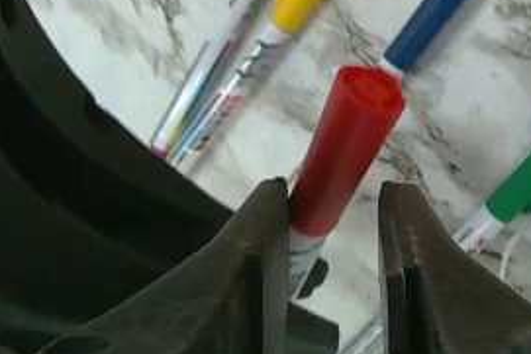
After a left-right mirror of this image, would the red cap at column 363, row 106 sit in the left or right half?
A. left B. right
A
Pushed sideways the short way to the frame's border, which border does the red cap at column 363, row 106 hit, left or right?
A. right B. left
A
